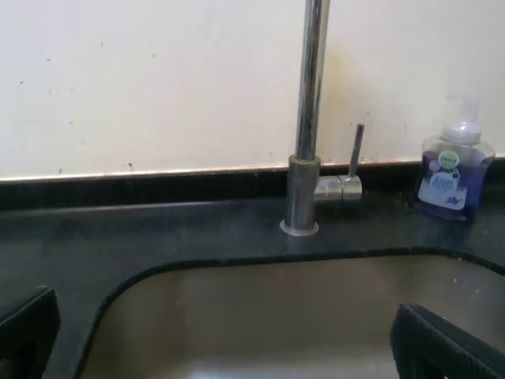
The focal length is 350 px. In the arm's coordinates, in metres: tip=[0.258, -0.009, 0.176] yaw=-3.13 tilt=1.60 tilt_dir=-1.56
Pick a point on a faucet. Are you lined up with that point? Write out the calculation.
Faucet: at (312, 105)
Going straight down, the gripper lands: below the image
Error right in the image: about 0.095 m
Error up in the image: about 0.340 m
Image right, in the arm's axes = (cos(yaw), sin(yaw)) = (cos(-3.13), sin(-3.13)) = (-1.000, -0.012)
Image up, in the arm's axes = (-sin(yaw), cos(yaw)) = (0.012, -1.000)
Move = error right * image right + error up * image up = 0.095 * (-1.000, -0.012) + 0.340 * (0.012, -1.000) = (-0.091, -0.341) m
New position = tip + move = (0.258, -0.009) + (-0.091, -0.341) = (0.167, -0.350) m
Length of the move = sqrt((-0.091)^2 + (-0.341)^2) = 0.353 m
Lined up (within 0.02 m)? 0.353 >= 0.02, so no
